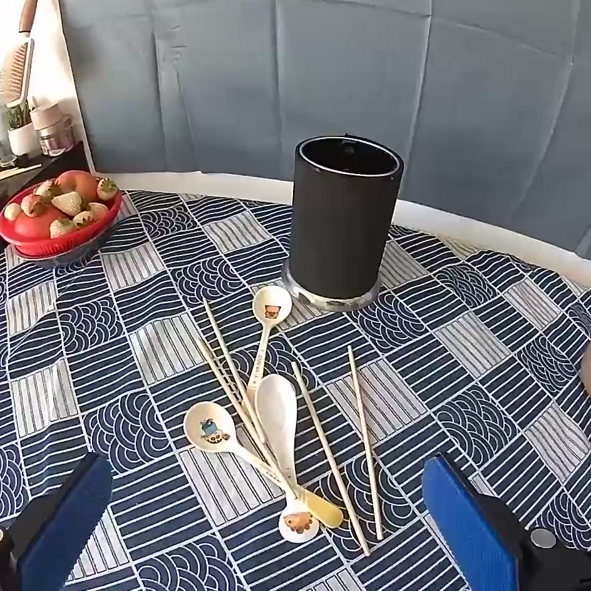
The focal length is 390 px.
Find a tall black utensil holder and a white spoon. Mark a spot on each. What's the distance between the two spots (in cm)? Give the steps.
Tall black utensil holder: pixel (347, 179), depth ≈ 30.6 cm
White spoon: pixel (274, 399), depth ≈ 32.8 cm
Gap in the image plane ≈ 20.0 cm
Depth gap = 32.8 − 30.6 = 2.2 cm
Distance = √(gap in the image plane² + depth gap²) = √(20.0² + 2.2²) = 20.1 cm
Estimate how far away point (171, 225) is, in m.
0.528
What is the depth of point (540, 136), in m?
0.388
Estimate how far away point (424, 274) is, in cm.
46.5
